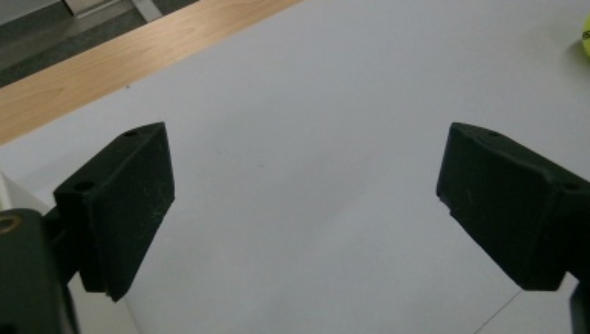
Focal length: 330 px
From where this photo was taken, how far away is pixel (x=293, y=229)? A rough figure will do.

Around 9in.

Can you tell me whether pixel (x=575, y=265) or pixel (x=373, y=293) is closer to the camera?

Pixel (x=575, y=265).

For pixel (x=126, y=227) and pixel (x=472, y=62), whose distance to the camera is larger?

Pixel (x=472, y=62).

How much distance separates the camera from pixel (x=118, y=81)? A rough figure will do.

Around 13in.

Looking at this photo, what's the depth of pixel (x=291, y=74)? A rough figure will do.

Around 11in.

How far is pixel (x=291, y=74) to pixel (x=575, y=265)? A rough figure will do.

Around 10in.

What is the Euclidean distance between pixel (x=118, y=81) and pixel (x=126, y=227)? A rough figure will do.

Around 12in.

